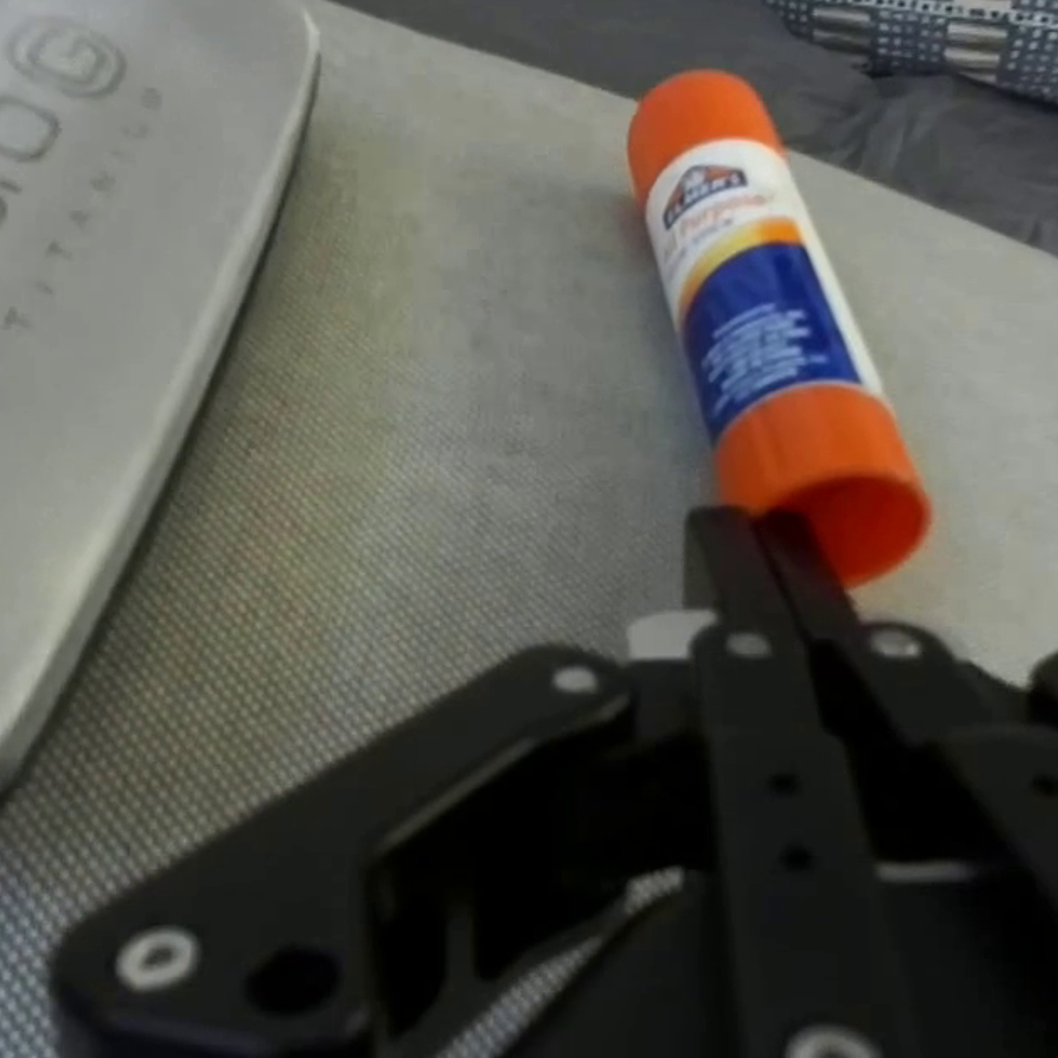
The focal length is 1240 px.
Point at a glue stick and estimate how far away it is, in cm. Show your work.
Location: (765, 285)
Endpoints: (687, 363), (845, 300)
Size in pixels = √((845 − 687)² + (363 − 300)²) = 170 px
True size ≈ 2.6 cm
Depth = focal length × true size / size in pixels = 1240 × 2.6 / 170 = 19.0 cm
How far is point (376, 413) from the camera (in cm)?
18.8
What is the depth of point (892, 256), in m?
0.268
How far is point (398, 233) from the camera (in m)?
0.215
